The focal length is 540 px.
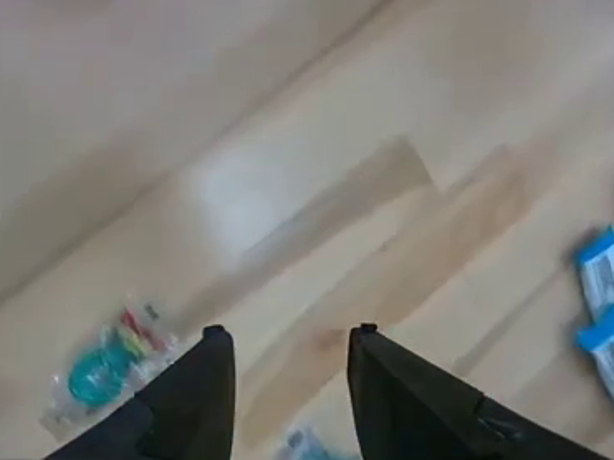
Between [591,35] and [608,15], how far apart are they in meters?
0.02

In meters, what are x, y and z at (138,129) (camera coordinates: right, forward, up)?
(-0.079, 0.244, 0.047)

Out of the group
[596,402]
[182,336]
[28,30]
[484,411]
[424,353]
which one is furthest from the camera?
[596,402]

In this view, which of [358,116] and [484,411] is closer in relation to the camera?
[484,411]

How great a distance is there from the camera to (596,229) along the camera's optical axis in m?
0.35

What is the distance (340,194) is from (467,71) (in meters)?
0.10

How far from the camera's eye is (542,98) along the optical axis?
32.7 centimetres

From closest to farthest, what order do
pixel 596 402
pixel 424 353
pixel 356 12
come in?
pixel 356 12
pixel 424 353
pixel 596 402

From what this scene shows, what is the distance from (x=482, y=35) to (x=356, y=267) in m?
0.14

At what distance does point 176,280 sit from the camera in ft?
0.84

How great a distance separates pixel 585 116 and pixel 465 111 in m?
0.08

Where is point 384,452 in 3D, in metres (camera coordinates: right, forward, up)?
(0.012, 0.085, -0.035)

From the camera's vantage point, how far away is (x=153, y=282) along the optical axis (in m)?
0.25

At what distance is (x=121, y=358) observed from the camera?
0.25 meters

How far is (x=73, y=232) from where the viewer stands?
0.778 ft

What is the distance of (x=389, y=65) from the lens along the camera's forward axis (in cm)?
29.0

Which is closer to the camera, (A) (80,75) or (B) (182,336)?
(A) (80,75)

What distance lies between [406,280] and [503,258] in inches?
2.56

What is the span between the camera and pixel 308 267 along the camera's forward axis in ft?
0.93

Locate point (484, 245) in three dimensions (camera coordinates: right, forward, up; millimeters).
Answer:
(100, 321, -10)

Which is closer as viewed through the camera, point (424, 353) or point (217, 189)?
point (217, 189)

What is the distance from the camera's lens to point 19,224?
8.98 inches

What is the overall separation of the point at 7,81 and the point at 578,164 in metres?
0.32
